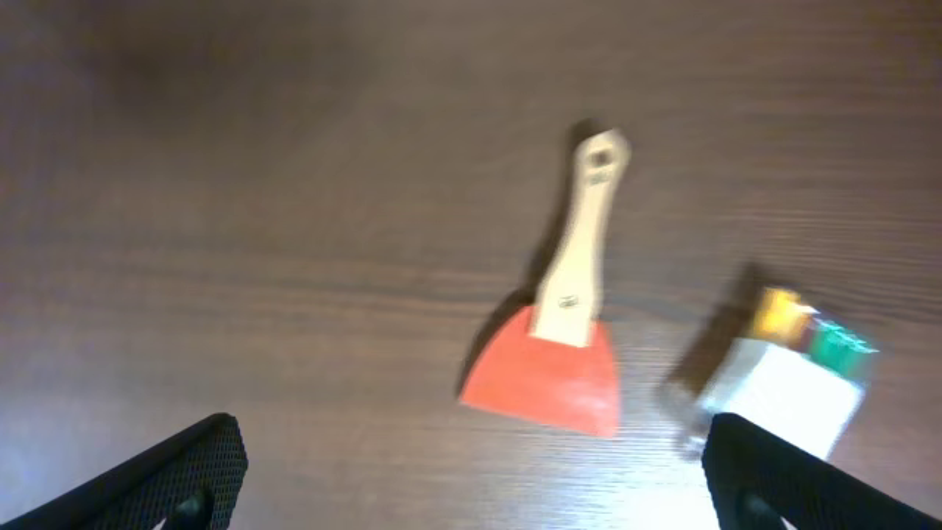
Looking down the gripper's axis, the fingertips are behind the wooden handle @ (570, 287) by 18.3 centimeters.
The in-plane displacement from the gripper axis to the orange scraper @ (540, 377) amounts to 4.4 centimeters to the right and 11.4 centimeters down.
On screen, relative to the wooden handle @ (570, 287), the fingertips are lower.
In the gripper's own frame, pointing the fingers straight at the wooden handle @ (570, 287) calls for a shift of 6.1 centimeters to the right and 6.1 centimeters down.
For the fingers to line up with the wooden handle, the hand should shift 6.1 centimeters to the right.
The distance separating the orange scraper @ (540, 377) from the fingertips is 20.7 centimeters.
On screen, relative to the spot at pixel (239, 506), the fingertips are higher.
